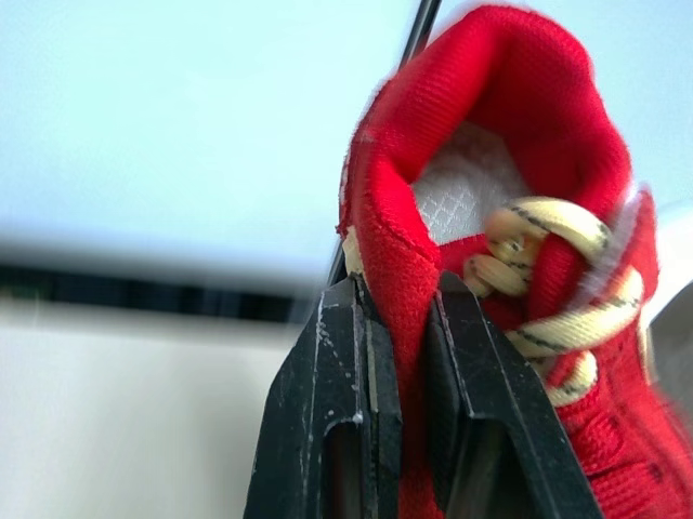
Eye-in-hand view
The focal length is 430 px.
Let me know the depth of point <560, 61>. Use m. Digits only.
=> 0.084
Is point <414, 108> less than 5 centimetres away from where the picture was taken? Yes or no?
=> no
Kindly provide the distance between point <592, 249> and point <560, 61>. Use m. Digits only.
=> 0.038
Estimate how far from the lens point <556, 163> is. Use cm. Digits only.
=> 9.5
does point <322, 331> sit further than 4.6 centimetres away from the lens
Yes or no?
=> yes
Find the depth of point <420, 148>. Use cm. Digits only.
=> 8.5
